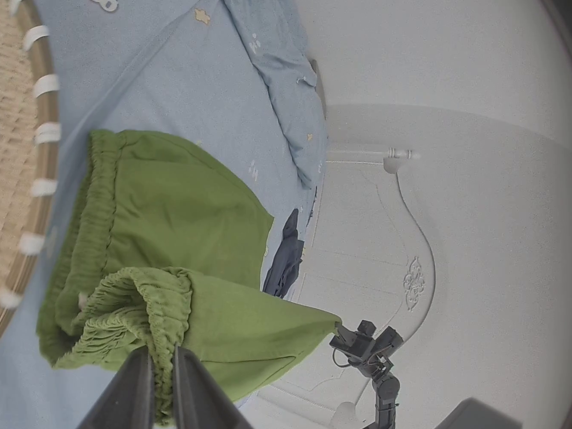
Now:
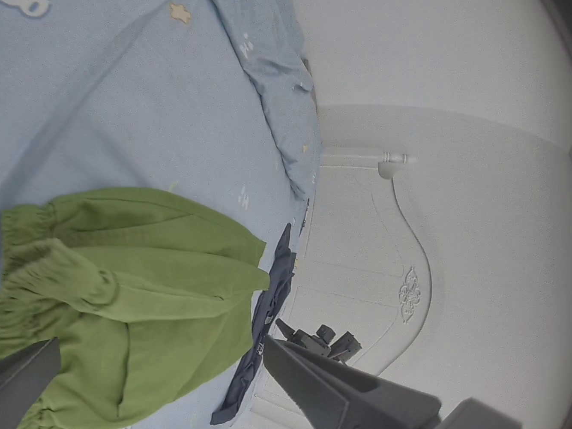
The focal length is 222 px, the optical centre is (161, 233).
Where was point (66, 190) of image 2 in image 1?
[128, 128]
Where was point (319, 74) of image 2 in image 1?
[327, 74]
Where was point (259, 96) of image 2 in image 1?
[266, 86]
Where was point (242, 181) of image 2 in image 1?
[252, 156]
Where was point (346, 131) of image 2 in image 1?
[353, 129]
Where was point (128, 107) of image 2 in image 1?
[168, 81]
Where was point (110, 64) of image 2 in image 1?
[157, 50]
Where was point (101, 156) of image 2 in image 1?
[151, 110]
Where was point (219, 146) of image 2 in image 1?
[232, 122]
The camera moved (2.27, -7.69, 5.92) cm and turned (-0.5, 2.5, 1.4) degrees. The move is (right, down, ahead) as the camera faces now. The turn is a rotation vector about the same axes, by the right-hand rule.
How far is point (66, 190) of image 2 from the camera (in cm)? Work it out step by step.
In image 1: (128, 128)
Lens distortion: too large to triangulate
Depth by eye ≈ 14.9 cm
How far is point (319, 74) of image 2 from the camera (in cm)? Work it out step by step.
In image 1: (327, 74)
Lens distortion: too large to triangulate
Depth by eye ≈ 102.8 cm
